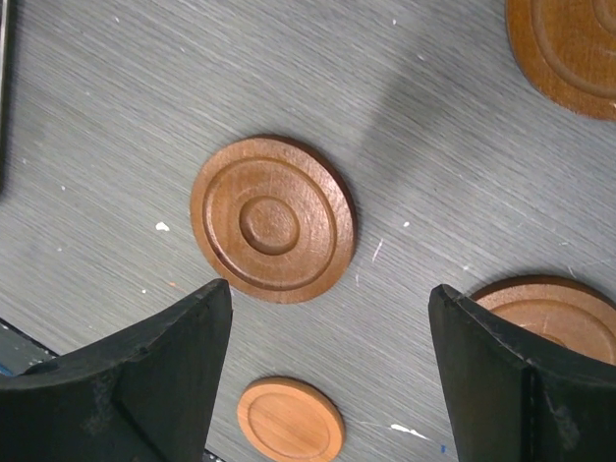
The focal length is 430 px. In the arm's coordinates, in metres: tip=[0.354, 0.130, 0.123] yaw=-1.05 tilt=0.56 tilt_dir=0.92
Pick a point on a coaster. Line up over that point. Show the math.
Coaster: at (271, 211)
Where the gripper would land: (377, 203)
Offset right in the image ≈ -0.066 m
Offset up in the image ≈ -0.008 m
Image right, in the arm's axes = (cos(yaw), sin(yaw)) = (cos(-1.05), sin(-1.05)) = (0.498, -0.867)
Image up, in the arm's axes = (-sin(yaw), cos(yaw)) = (0.867, 0.498)
Move = offset right · image right + offset up · image up = -0.066 · (0.498, -0.867) + (-0.008) · (0.867, 0.498) = (-0.040, 0.053) m
New position = tip + move = (0.354, 0.130) + (-0.040, 0.053) = (0.314, 0.183) m
Length of the move = √((-0.040)² + 0.053²) = 0.066 m
Lined up to begin with (within 0.02 m)? 0.066 ≥ 0.02, so no
